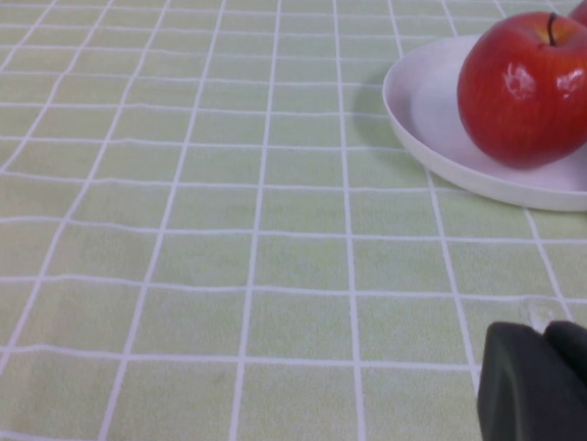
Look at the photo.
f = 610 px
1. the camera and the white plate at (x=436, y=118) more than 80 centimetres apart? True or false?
False
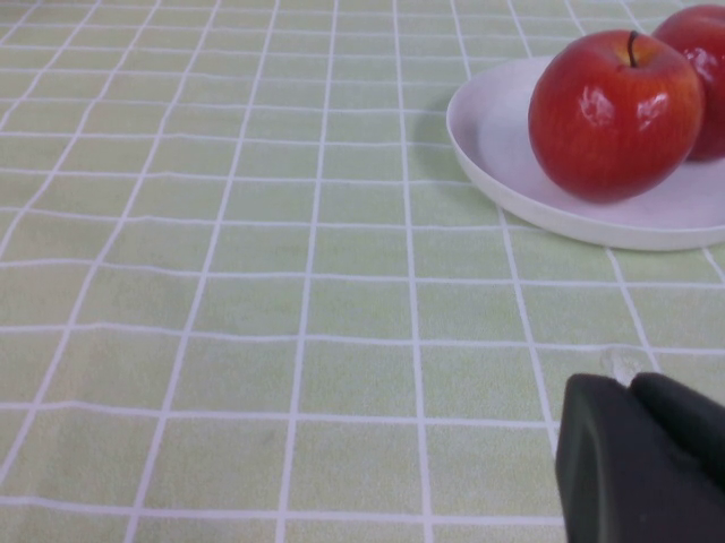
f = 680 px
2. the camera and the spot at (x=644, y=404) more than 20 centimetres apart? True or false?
False
